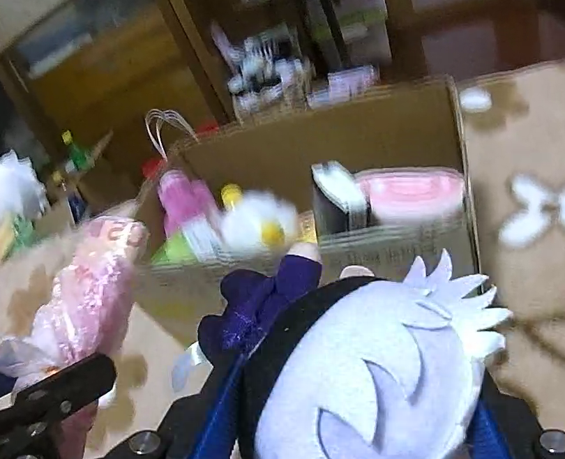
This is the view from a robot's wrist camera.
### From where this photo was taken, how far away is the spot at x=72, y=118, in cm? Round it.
150 centimetres

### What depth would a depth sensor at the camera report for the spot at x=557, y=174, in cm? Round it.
30 centimetres

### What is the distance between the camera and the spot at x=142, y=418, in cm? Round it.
32 centimetres

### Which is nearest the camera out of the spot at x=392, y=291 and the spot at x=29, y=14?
the spot at x=392, y=291

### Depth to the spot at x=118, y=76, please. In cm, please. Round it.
142 centimetres

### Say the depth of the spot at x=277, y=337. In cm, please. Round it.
11 centimetres

